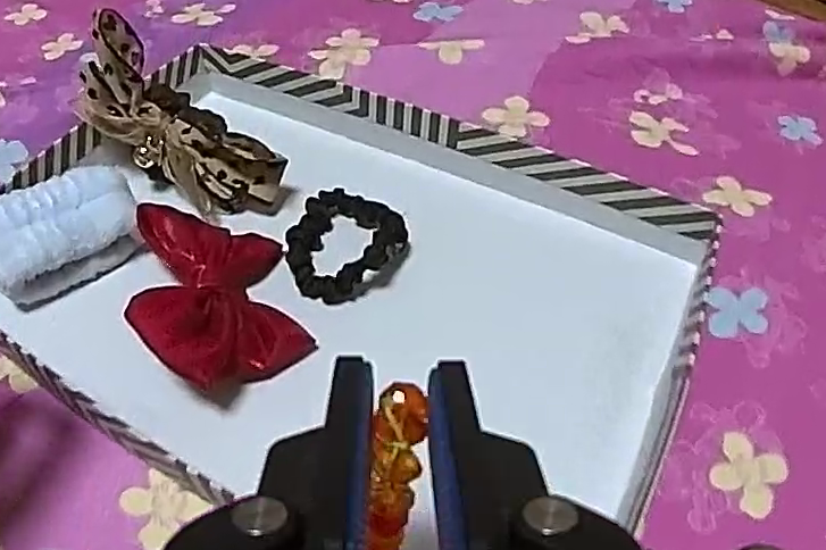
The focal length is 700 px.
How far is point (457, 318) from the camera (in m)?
0.313
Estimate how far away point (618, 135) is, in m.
0.424
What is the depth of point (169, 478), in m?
0.252
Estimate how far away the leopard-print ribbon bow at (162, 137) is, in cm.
38.4
